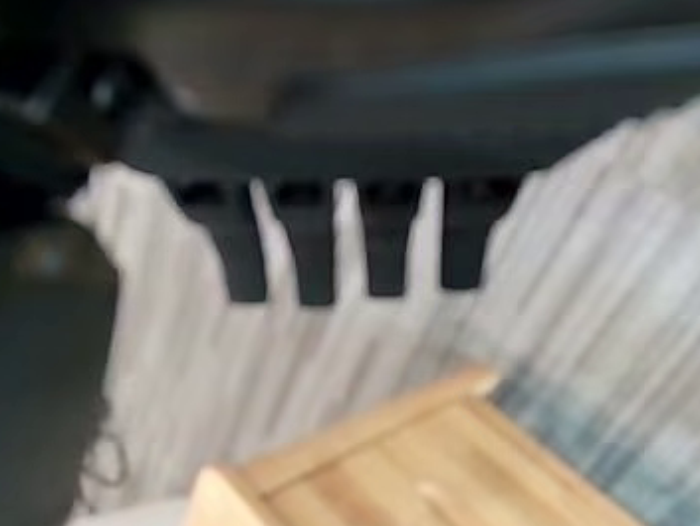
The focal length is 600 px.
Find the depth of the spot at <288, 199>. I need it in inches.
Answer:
That's 4.4in.
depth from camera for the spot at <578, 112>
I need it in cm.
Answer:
That's 6.3cm.
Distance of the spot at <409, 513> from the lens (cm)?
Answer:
It's roughly 47.6cm from the lens.
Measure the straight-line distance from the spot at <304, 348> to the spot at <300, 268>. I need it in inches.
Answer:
I get 33.1in.
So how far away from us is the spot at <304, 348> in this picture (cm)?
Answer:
The depth is 95.8cm.
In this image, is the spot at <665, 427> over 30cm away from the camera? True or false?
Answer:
True.
